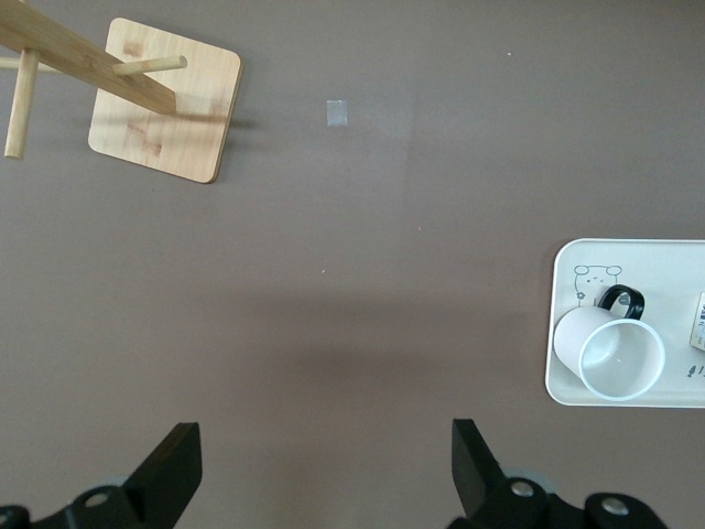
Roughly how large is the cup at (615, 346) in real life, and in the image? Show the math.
True span ≈ 9.3 cm
Opposite edges: (573, 372), (650, 326)
Span in pixels = sqrt((650 - 573)^2 + (372 - 326)^2) = 90 px
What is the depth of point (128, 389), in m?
0.57
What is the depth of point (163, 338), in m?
0.56
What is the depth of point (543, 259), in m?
0.54
